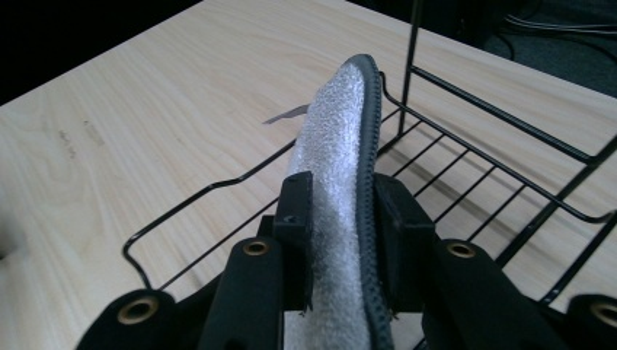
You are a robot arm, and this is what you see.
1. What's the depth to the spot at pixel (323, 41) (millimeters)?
333 mm
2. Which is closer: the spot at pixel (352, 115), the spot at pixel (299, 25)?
the spot at pixel (352, 115)
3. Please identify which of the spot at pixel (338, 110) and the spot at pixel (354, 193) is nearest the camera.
the spot at pixel (354, 193)
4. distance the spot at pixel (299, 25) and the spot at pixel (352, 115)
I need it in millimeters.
295 mm
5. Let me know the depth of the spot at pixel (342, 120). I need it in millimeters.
109 mm
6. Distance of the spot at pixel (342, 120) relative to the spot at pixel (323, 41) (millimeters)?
255 mm
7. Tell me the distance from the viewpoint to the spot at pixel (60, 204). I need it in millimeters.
257 mm
